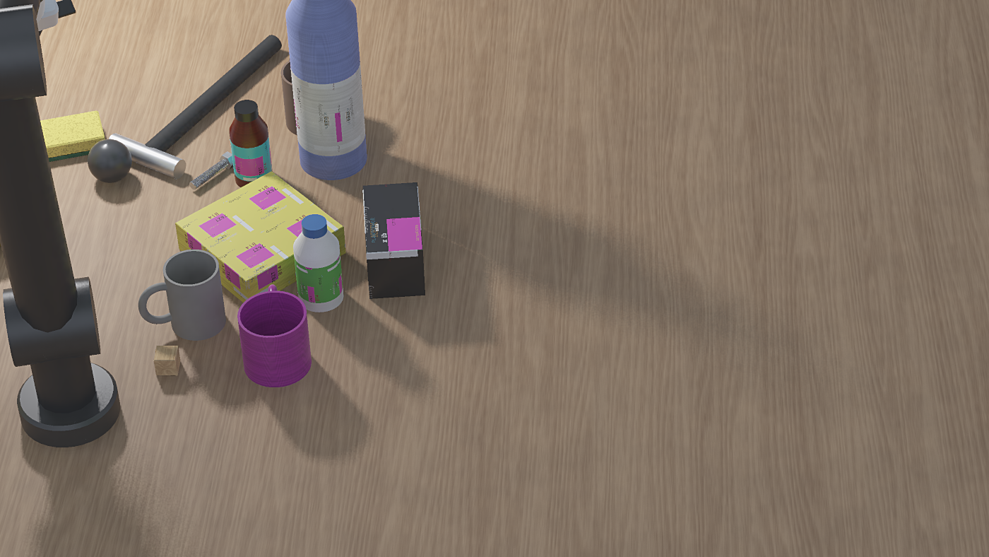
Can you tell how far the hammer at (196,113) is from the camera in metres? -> approximately 3.01m
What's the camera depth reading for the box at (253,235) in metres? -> approximately 2.79m
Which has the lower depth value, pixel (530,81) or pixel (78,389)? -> pixel (78,389)
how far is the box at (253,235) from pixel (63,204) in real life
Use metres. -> approximately 0.29m
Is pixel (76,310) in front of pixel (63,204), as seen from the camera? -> yes
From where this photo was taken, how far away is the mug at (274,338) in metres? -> approximately 2.60m
